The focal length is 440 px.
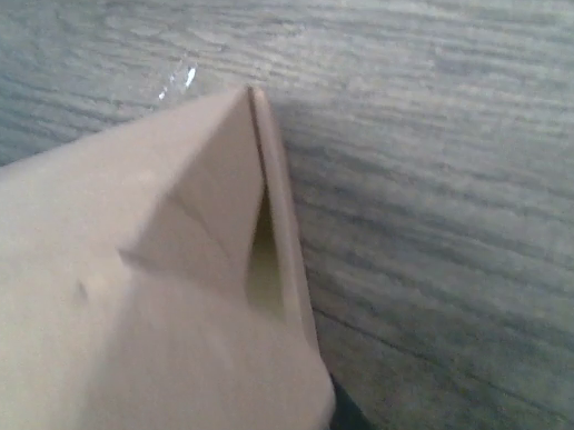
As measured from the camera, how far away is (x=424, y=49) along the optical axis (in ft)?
0.63

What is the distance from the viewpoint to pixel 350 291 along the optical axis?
0.515 feet

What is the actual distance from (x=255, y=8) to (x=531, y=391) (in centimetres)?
20.9

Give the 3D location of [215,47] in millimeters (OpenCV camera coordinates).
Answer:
(-37, -87, 226)

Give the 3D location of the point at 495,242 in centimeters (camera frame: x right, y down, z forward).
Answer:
(7.1, 1.0, 15.1)

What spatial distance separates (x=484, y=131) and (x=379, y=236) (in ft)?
0.19

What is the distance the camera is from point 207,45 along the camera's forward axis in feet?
0.75

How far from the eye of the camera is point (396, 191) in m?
0.17

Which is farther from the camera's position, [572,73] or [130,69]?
[130,69]

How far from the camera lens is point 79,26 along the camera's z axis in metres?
0.27

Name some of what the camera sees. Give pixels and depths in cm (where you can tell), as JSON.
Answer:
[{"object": "box", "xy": [132, 335]}, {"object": "table", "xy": [445, 133], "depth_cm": 17.3}]

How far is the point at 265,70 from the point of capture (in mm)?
210

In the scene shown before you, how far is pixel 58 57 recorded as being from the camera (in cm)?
25.8

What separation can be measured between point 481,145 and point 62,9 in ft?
0.88

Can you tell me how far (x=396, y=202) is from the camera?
16.6 centimetres

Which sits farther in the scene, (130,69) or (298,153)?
(130,69)

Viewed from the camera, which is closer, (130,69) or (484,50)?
(484,50)
